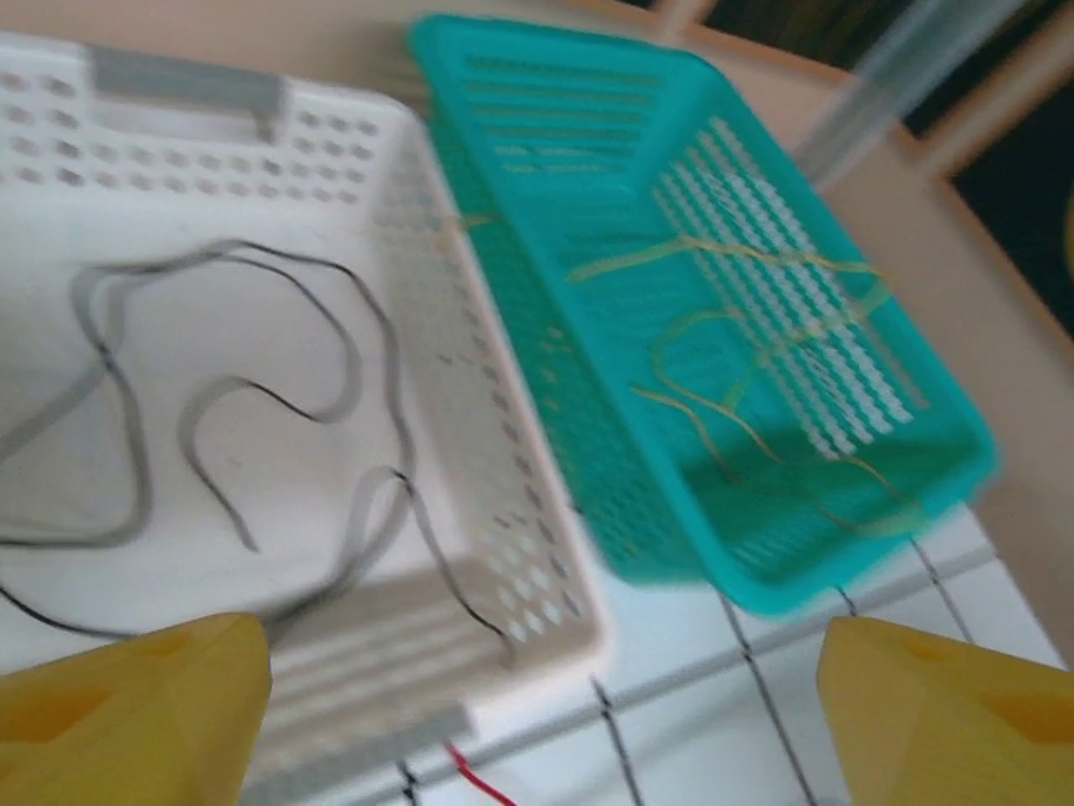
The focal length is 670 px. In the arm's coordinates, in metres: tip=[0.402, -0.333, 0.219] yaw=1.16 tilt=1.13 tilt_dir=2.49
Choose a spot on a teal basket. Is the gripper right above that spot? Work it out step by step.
Teal basket: at (554, 370)
Going straight down, the gripper lands at: (340, 754)
Gap right in the image ≈ 0.077 m
Gap up in the image ≈ 0.171 m
Image right, in the arm's axes = (cos(yaw), sin(yaw)) = (cos(1.16), sin(1.16)) = (0.399, 0.917)
Image up, in the arm's axes = (-sin(yaw), cos(yaw)) = (-0.917, 0.399)
Move = gap right × image right + gap up × image up = 0.077 × (0.399, 0.917) + 0.171 × (-0.917, 0.399) = (-0.126, 0.139) m
Target = tip + move = (0.402, -0.333) + (-0.126, 0.139) = (0.276, -0.194) m
Distance to move = √((-0.126)² + 0.139²) = 0.188 m
Lined up (within 0.02 m)? 0.188 ≥ 0.02, so no
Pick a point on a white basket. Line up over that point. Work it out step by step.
White basket: at (504, 420)
Going straight down, the gripper lands at: (340, 754)
Gap right in the image ≈ 0.052 m
Gap up in the image ≈ 0.135 m
Image right, in the arm's axes = (cos(yaw), sin(yaw)) = (cos(1.16), sin(1.16)) = (0.399, 0.917)
Image up, in the arm's axes = (-sin(yaw), cos(yaw)) = (-0.917, 0.399)
Move = gap right × image right + gap up × image up = 0.052 × (0.399, 0.917) + 0.135 × (-0.917, 0.399) = (-0.103, 0.102) m
Target = tip + move = (0.402, -0.333) + (-0.103, 0.102) = (0.299, -0.231) m
Distance to move = √((-0.103)² + 0.102²) = 0.145 m
Lined up to begin with (within 0.02 m)? 0.145 ≥ 0.02, so no
